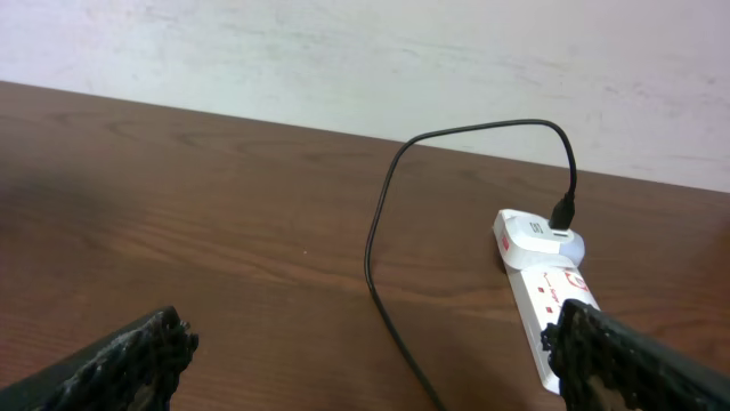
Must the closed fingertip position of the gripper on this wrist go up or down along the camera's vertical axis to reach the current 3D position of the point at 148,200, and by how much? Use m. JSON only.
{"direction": "up", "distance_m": 0.038}

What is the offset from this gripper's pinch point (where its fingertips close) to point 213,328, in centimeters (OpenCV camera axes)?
(-11.2, 6.0, 18.5)

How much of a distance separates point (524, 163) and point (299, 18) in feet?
1.340

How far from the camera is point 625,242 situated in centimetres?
44.4

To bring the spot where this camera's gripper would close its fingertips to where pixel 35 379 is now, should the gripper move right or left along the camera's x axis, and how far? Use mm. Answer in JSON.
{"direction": "left", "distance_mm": 56}

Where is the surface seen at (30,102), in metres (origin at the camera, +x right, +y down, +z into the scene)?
(-0.549, -0.168, 0.608)

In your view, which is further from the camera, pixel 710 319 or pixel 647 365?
pixel 710 319

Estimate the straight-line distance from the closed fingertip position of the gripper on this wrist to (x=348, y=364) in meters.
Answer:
0.189

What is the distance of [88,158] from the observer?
18.78 inches

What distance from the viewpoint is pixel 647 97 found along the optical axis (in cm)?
53.1

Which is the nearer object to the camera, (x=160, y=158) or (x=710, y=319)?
(x=710, y=319)

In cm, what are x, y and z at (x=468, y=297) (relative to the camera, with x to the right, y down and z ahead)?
(9.6, 8.4, 33.2)

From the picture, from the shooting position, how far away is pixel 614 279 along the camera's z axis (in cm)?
38.5

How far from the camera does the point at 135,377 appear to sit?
0.250 ft

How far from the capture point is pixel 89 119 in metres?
0.581

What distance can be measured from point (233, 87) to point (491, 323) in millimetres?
527

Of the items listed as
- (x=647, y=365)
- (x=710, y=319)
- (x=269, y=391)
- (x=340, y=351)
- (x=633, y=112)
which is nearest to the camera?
(x=647, y=365)

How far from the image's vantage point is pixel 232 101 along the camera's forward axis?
0.621 metres

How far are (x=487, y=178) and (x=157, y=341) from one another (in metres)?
0.502

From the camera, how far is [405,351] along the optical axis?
0.907ft

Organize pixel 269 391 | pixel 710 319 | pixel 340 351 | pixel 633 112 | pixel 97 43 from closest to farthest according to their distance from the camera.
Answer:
pixel 269 391, pixel 340 351, pixel 710 319, pixel 633 112, pixel 97 43

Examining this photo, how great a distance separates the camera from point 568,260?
0.339m

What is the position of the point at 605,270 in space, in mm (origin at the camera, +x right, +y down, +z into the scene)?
(263, 72, 396)

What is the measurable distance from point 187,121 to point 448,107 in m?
0.425

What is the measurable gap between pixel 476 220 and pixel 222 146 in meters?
0.366

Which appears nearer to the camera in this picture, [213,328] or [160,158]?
[213,328]

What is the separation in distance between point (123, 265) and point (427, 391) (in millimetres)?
275
